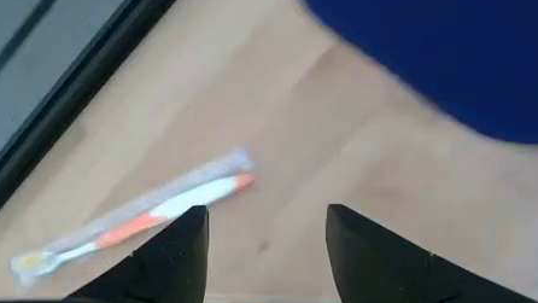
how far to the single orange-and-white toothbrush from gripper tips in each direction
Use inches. That's 2.9 in left, 3.1 in down and 5.3 in forward.
